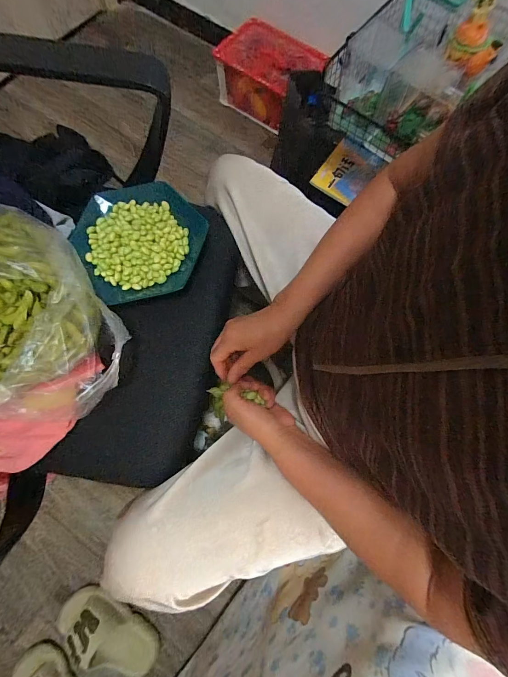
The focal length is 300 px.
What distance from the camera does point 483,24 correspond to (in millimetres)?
332

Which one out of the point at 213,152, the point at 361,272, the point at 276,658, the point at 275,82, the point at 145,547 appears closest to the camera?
the point at 361,272

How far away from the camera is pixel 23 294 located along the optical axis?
42.1 centimetres

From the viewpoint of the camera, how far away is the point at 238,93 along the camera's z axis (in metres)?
1.007

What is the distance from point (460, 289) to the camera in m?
0.198

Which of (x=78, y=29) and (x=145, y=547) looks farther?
(x=78, y=29)

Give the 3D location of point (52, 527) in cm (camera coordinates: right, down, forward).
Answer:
(-49.5, 46.6, 77.8)

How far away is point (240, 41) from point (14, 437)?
4.320 ft

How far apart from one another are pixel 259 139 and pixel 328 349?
101.0cm

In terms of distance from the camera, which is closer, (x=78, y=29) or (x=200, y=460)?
(x=200, y=460)

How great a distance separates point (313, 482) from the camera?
0.357 m

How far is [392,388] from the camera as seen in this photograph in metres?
0.235

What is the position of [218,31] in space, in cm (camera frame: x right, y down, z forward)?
(-12.5, -110.2, 108.7)

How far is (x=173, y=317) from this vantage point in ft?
1.716

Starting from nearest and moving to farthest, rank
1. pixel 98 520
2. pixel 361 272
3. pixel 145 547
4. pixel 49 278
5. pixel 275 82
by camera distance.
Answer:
pixel 361 272
pixel 145 547
pixel 49 278
pixel 98 520
pixel 275 82

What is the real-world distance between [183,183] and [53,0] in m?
0.711

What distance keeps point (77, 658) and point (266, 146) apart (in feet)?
4.756

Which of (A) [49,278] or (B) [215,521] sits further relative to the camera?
(A) [49,278]

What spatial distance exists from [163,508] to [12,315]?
1.042 ft

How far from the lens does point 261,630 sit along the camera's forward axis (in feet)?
1.760

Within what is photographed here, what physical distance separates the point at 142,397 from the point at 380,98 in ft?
1.841

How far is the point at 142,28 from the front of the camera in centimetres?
116.6

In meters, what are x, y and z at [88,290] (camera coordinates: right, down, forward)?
(-0.219, -0.064, 0.415)
